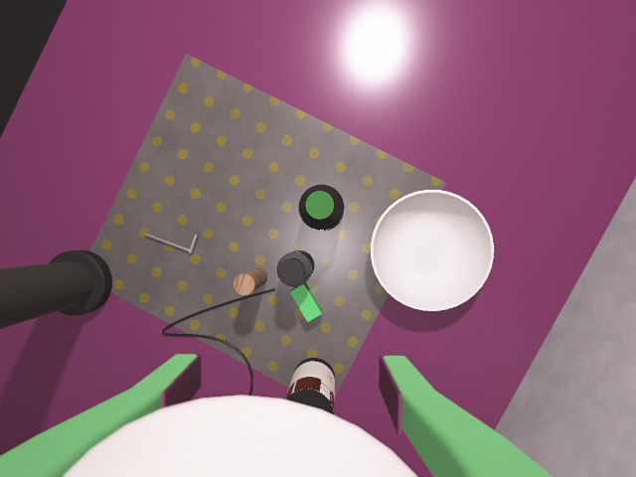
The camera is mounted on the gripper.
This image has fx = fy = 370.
farther from viewpoint the block near (x=306, y=302) vs the bottle near (x=295, y=268): The block.
farther from viewpoint the cylinder near (x=249, y=281) vs the hex key near (x=173, y=243): The hex key.
farther from viewpoint the point at (x=556, y=283) vs the point at (x=26, y=56): The point at (x=26, y=56).
